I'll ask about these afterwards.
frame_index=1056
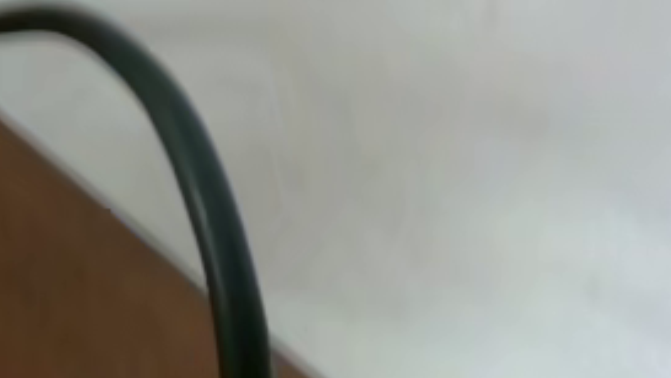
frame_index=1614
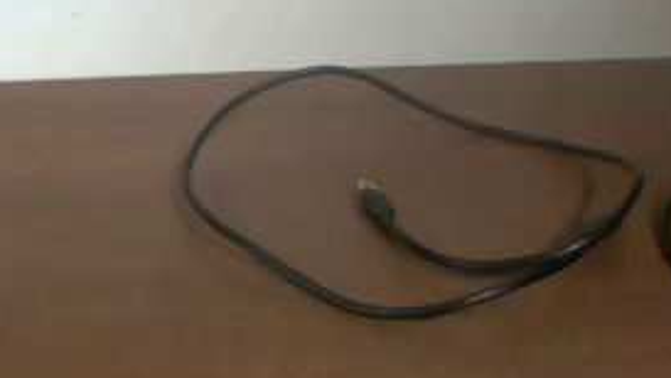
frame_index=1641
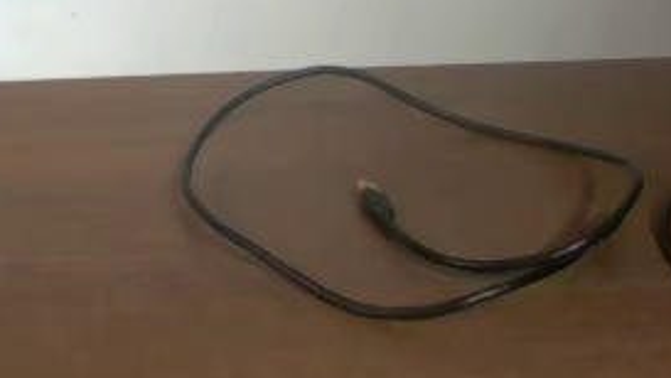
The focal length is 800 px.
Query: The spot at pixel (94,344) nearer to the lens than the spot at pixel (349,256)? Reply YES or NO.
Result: YES
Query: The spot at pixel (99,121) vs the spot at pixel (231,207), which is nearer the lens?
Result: the spot at pixel (231,207)
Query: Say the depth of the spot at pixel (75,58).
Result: 598 millimetres
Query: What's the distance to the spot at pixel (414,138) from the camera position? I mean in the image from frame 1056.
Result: 273 millimetres
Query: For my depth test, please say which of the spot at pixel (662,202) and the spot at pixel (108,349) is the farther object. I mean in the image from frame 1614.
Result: the spot at pixel (662,202)
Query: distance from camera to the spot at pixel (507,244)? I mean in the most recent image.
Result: 439 millimetres
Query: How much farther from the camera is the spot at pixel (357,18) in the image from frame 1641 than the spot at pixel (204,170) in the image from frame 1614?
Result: 123 millimetres
